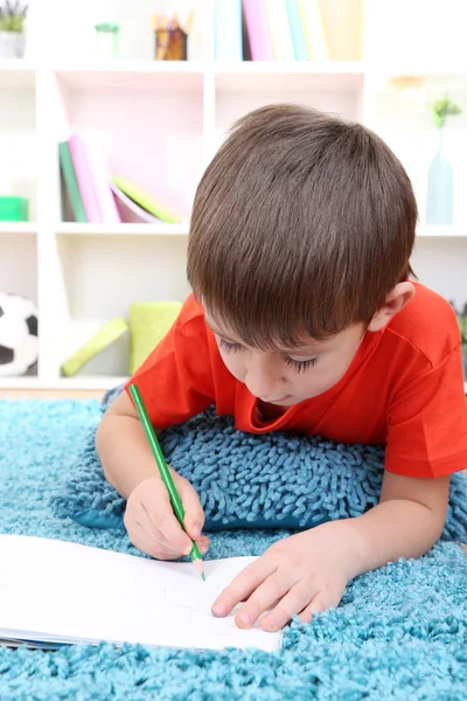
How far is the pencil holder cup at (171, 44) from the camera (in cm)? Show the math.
Endpoints: (177, 27), (177, 61)
Real size ≈ 9.0 cm
Size in pixels = 61 − 27 = 34 px
Focal length ≈ 810 px
Distance = focal length × real size / size in pixels = 810 × 9.0 / 34 = 214.4 cm
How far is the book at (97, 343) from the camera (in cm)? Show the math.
Endpoints: (61, 374), (125, 320)
Real size ≈ 22.1 cm
Size in pixels = √((125 − 61)² + (374 − 320)²) = 84 px
Distance = focal length × real size / size in pixels = 810 × 22.1 / 84 = 213.1 cm
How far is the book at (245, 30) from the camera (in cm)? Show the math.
Endpoints: (241, 3), (249, 61)
Real size ≈ 15.6 cm
Size in pixels = √((249 − 241)² + (61 − 3)²) = 59 px
Distance = focal length × real size / size in pixels = 810 × 15.6 / 59 = 214.2 cm
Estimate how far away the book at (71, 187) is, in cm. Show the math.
Endpoints: (60, 142), (80, 222)
Real size ≈ 21.5 cm
Size in pixels = √((80 − 60)² + (222 − 142)²) = 82 px
Distance = focal length × real size / size in pixels = 810 × 21.5 / 82 = 212.4 cm
